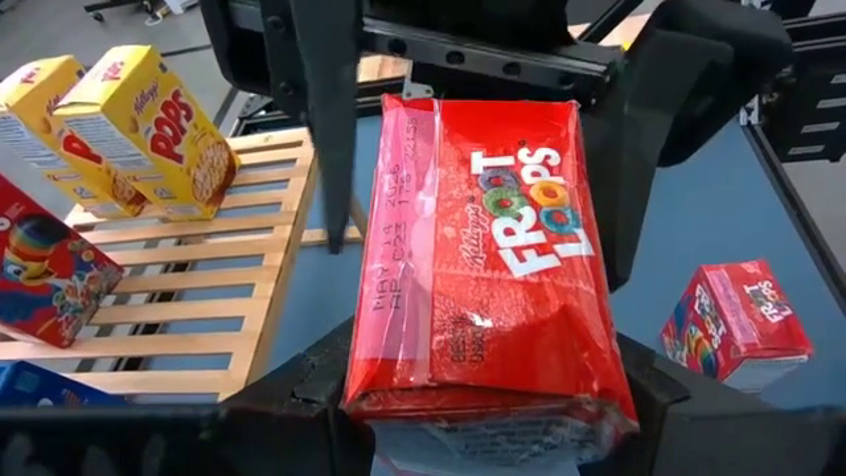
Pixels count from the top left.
The red cereal box at pixel x=60, y=277 lies at roughly 31 cm from the camera.
To fit around the yellow box at pixel x=130, y=110, the fingers should spread 8 cm.
The red cereal box at pixel x=60, y=277 and the yellow box at pixel x=130, y=110 sit about 13 cm from each other.
Between the yellow box at pixel x=130, y=110 and the blue cereal box at pixel x=33, y=385, the more distant from the lens is the yellow box.
